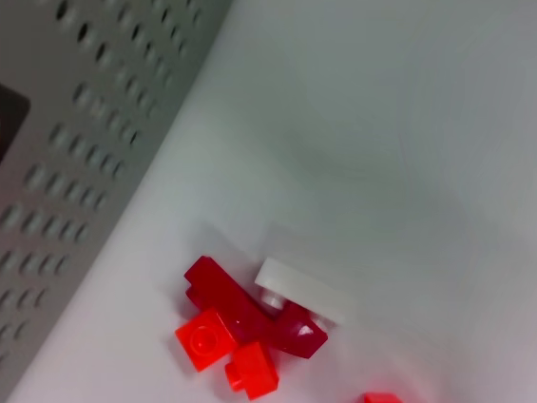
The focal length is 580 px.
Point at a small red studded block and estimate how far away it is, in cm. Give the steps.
Pixel: (205, 340)
Opposite edges: (193, 319), (218, 359)
Apparent size = sqrt((218 - 193)^2 + (359 - 319)^2) = 47 px
Physical size: about 1.5 cm
Depth = focal length * physical size / apparent size = 580 * 1.5 / 47 = 18.5 cm
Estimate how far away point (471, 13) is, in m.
0.206
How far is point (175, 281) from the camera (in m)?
0.198
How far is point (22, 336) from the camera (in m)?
0.162
